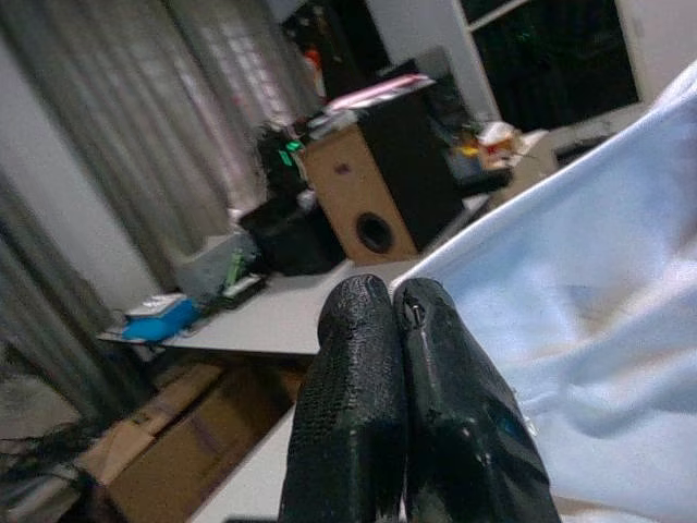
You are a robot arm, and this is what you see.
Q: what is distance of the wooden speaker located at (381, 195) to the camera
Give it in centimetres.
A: 95.3 cm
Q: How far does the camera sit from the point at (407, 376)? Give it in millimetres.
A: 67 mm
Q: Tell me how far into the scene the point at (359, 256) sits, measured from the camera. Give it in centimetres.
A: 106.7 cm
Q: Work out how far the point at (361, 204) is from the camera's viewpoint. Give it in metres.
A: 0.991 m
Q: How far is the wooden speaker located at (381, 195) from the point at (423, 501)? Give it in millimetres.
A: 911 mm
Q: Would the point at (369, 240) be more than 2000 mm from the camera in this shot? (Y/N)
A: N
